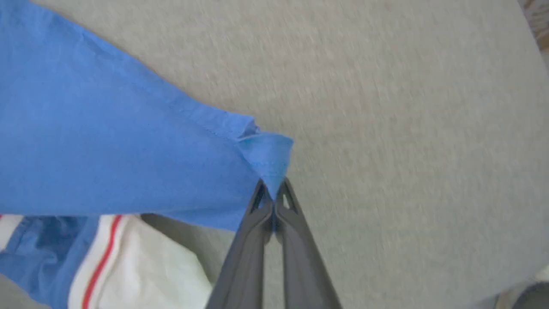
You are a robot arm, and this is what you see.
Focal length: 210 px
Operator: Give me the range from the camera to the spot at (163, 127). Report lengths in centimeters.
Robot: ~13.9 centimetres
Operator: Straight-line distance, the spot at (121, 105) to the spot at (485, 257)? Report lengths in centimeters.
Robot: ~27.9 centimetres
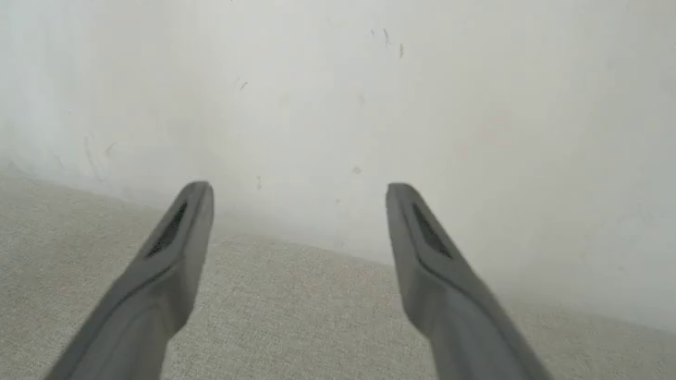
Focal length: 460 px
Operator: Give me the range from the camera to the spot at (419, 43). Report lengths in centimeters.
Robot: ~47.9 centimetres
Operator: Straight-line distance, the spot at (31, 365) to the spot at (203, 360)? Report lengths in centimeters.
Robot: ~10.8 centimetres
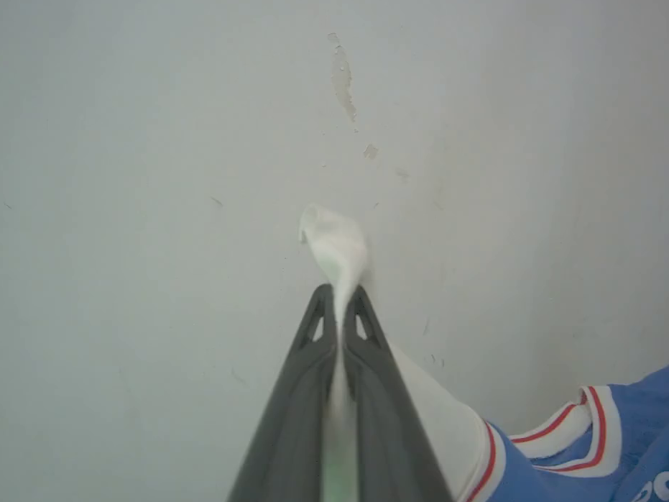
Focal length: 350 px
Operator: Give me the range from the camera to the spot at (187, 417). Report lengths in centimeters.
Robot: ~45.6 centimetres
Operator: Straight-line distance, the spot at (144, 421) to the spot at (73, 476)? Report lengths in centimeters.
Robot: ~11.9 centimetres
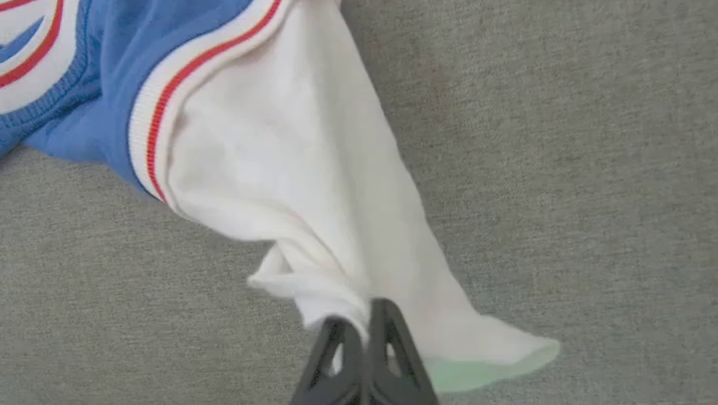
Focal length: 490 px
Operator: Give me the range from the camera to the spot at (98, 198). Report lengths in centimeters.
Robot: ~21.7 centimetres
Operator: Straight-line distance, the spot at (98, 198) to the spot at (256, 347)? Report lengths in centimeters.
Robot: ~9.7 centimetres
